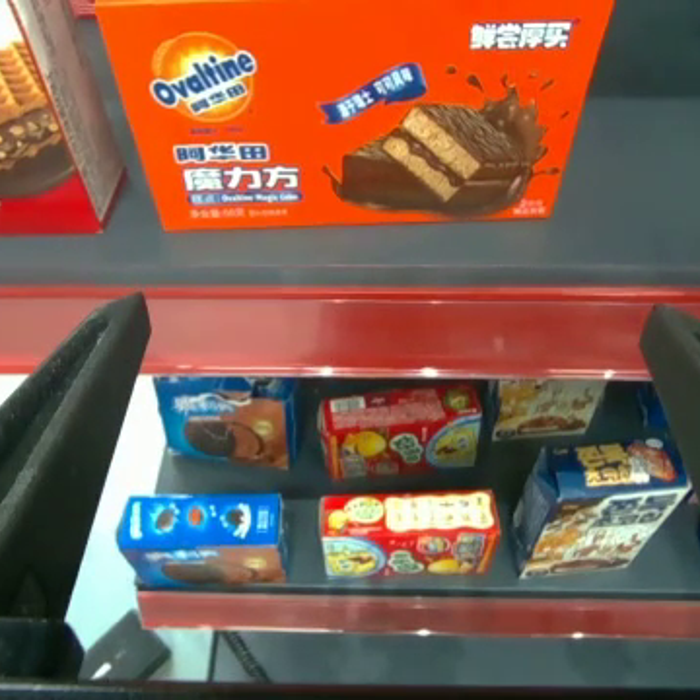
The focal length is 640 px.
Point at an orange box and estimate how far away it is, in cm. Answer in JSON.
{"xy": [368, 109], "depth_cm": 23.5}
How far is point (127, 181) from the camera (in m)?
0.30
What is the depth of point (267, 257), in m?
0.27
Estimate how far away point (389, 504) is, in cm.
54.0
